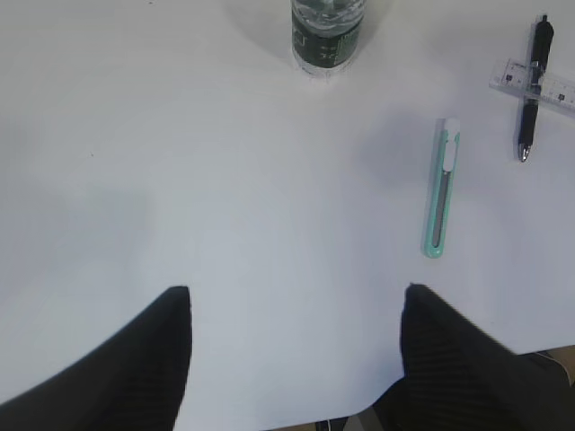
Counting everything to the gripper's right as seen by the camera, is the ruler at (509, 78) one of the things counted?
yes

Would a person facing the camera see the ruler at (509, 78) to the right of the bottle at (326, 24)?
no

